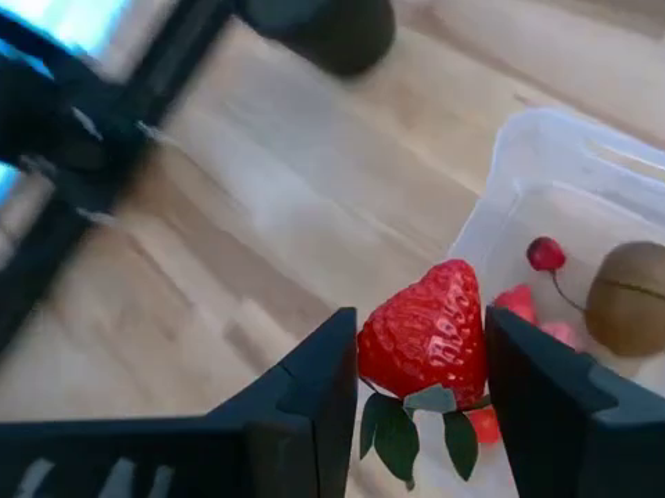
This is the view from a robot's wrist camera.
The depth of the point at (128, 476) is 1.5 in.
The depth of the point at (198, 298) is 17.1 in.
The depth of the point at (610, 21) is 11.8 in.
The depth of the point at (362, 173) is 14.8 in.
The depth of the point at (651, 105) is 10.9 in.
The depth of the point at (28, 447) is 1.5 in.
